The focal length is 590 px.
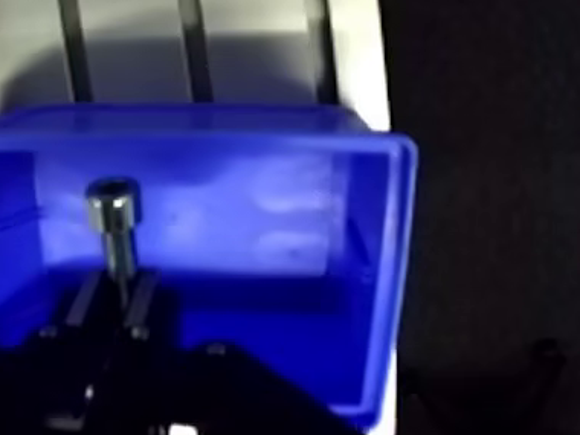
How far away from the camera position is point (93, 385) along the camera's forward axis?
11.6cm

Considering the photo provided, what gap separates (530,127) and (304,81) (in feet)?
3.475

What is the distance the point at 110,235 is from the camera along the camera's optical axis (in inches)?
6.10

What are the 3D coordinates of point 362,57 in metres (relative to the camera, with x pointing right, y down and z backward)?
(0.030, -0.064, -0.228)

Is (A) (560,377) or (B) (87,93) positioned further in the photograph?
(A) (560,377)

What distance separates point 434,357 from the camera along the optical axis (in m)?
1.314

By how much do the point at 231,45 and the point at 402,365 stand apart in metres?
1.200

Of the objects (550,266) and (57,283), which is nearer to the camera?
(57,283)

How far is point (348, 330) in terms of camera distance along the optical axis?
0.232 meters

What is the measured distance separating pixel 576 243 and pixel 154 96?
1250 millimetres

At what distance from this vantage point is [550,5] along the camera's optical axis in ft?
3.511

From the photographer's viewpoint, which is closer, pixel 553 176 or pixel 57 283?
pixel 57 283

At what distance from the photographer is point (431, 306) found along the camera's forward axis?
126.7 centimetres

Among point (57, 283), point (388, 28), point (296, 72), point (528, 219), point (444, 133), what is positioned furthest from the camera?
point (528, 219)

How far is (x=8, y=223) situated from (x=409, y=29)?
0.987 metres

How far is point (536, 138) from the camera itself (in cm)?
116.1

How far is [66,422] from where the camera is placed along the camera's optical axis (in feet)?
0.310

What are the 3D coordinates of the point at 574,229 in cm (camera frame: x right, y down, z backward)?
(65.8, 2.4, -123.4)

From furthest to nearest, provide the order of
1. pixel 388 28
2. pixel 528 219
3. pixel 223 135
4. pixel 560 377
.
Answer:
pixel 560 377 → pixel 528 219 → pixel 388 28 → pixel 223 135

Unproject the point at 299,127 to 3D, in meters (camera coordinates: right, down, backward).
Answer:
(0.003, -0.027, -0.176)

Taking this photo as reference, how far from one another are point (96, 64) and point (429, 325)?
1.172 m

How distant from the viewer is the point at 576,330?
4.334 feet

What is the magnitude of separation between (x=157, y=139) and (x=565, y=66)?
1175 mm
